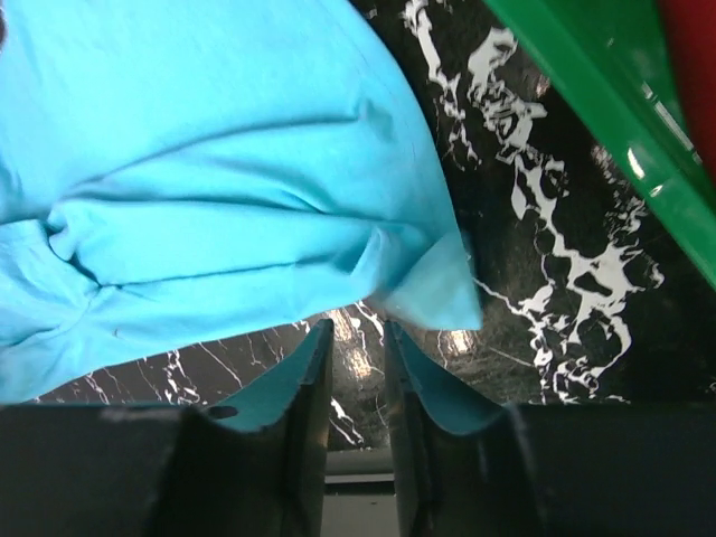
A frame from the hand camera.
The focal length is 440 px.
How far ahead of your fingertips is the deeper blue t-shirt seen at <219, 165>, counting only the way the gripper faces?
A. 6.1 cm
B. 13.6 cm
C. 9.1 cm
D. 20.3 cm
B.
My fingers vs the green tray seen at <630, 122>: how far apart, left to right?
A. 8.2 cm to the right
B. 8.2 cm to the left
A.
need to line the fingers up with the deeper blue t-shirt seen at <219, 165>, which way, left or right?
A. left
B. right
A.
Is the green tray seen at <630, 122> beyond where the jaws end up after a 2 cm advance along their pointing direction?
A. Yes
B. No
A.
